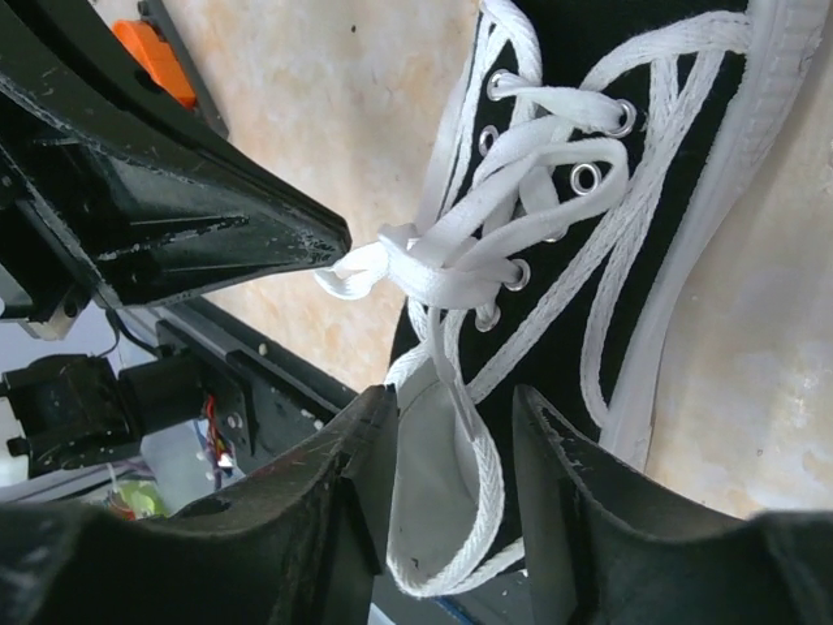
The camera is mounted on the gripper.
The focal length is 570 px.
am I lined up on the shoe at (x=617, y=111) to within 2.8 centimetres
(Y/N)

N

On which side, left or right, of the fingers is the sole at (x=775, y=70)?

Right

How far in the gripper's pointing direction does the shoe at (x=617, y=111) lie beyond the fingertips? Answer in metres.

~0.037 metres

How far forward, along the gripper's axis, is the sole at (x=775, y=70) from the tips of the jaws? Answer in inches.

~1.7 inches

